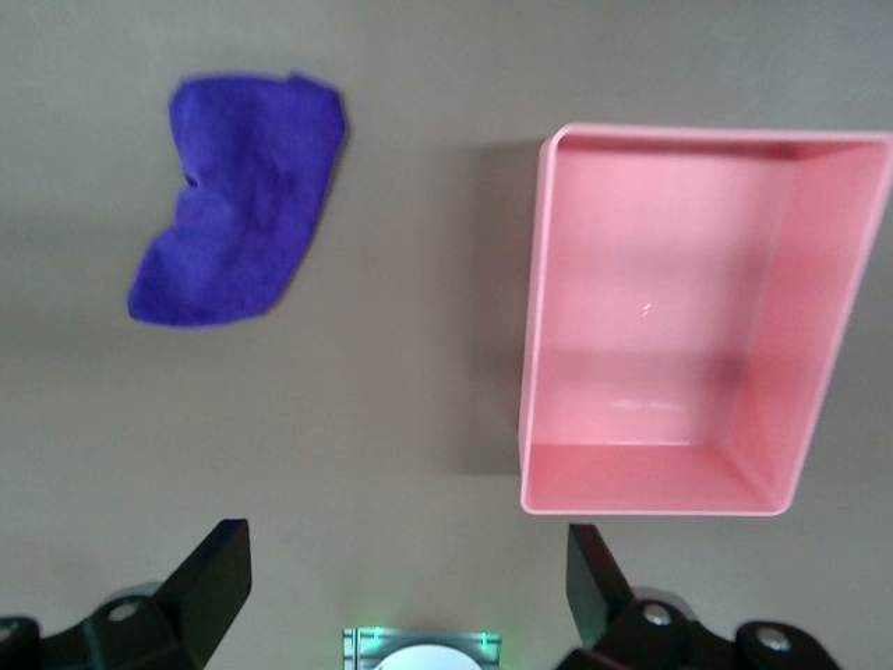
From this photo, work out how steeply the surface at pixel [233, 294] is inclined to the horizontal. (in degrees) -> 13
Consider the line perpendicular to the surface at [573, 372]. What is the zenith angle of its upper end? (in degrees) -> 1
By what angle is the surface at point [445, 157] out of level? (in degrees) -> 0
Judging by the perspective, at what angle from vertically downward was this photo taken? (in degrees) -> 21
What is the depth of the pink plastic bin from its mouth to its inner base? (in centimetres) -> 9.4
